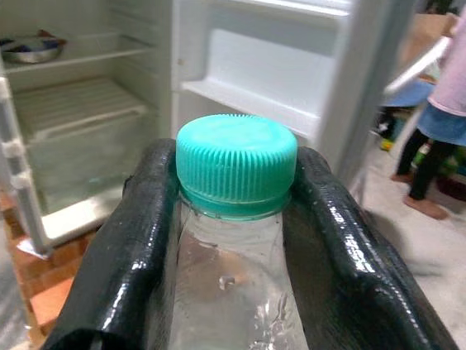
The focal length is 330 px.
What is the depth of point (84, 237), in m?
0.888
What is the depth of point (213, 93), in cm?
70.0
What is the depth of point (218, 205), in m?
0.075
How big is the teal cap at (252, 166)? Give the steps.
True size ≈ 2.8 cm
Opposite edges: (177, 163), (294, 169)
Size in the image = sqrt((294 - 177)^2 + (169 - 163)^2) = 117 px
